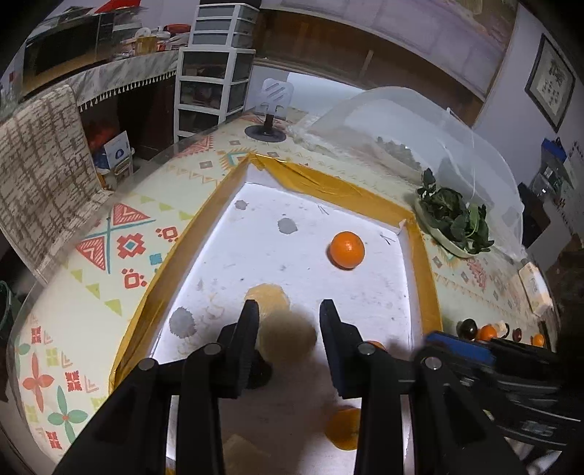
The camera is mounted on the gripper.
The estimated depth of point (292, 433) from the camera is 120 mm.
With point (185, 237) set to zero depth, point (277, 160) sits at 98 mm.
Point (280, 265) lies at roughly 212 mm from the camera.
Seen from the camera, point (352, 268) lies at a depth of 232 mm.
The distance from the camera to point (376, 76) is 1045 mm.
Point (280, 265) and point (277, 160) are 130 mm apart.
Point (305, 291) lies at roughly 201 mm from the camera.
In the real scene, point (292, 433) and point (376, 76) are separated by 1632 mm, point to point.
